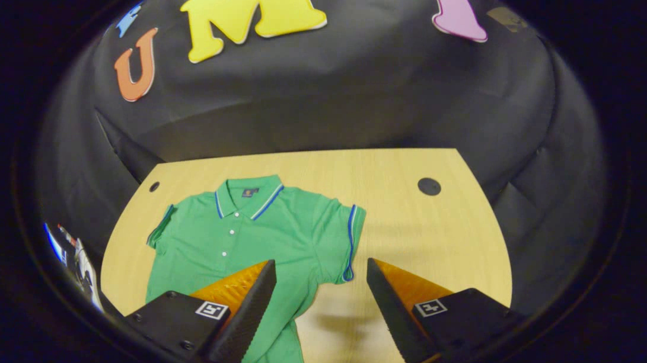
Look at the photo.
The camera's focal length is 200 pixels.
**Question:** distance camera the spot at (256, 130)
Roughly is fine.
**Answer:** 0.45 m.

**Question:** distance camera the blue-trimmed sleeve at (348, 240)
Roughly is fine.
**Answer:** 0.31 m.

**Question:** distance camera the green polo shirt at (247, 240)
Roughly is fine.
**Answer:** 0.31 m.

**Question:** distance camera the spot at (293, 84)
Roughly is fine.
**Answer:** 0.35 m.

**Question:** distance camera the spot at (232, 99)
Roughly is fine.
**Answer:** 0.38 m.

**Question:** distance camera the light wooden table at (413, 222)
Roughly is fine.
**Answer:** 0.31 m.

